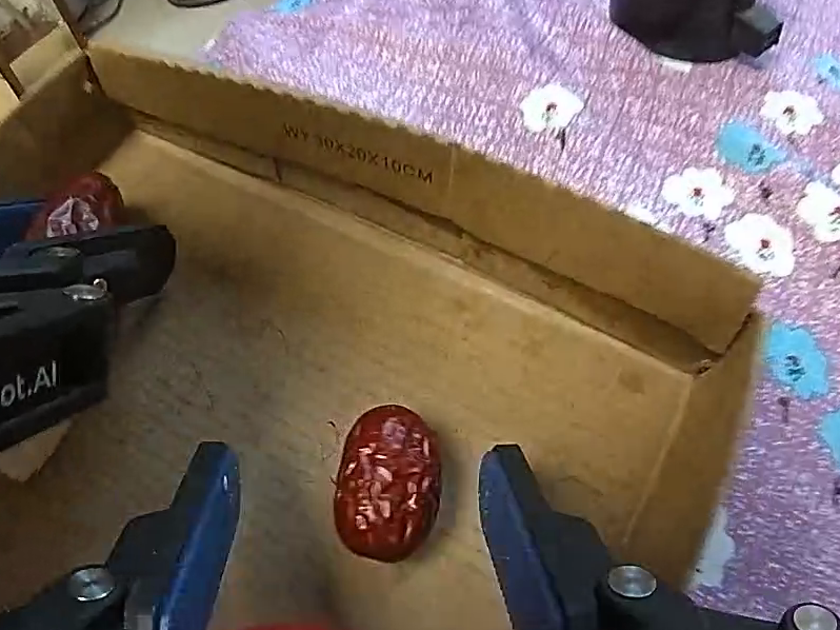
narrower than 1 cm, the big red date seen at (387,496)?
No.
Tell me the distance from the camera to the big red date seen at (387,496).
12.0 cm.
